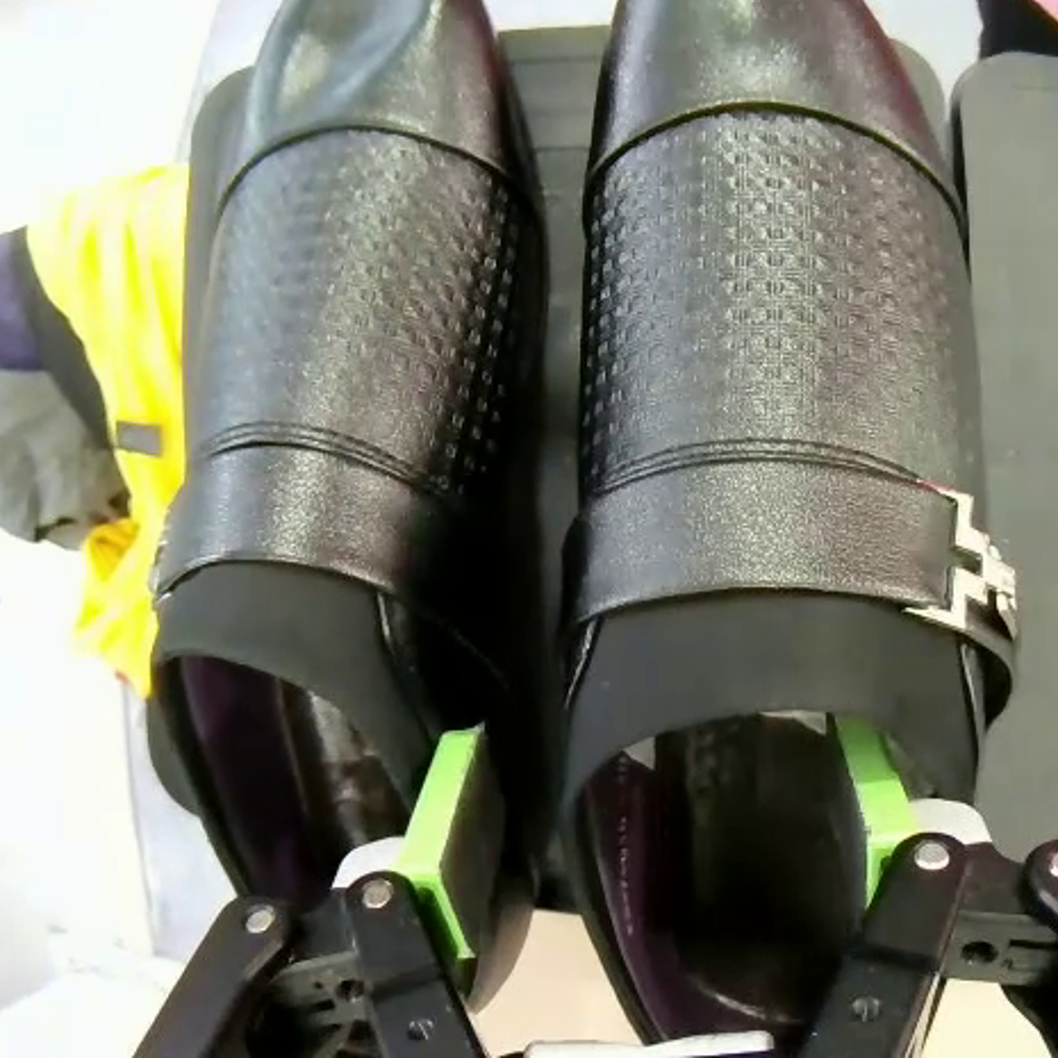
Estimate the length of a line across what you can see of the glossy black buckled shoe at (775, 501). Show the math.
True size ≈ 6.6 cm
Edges: (584, 500), (975, 504)
Size in pixels = sqrt((975 - 584)^2 + (504 - 500)^2) = 391 px
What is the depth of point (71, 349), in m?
0.539
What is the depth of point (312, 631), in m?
0.125
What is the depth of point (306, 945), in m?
0.092
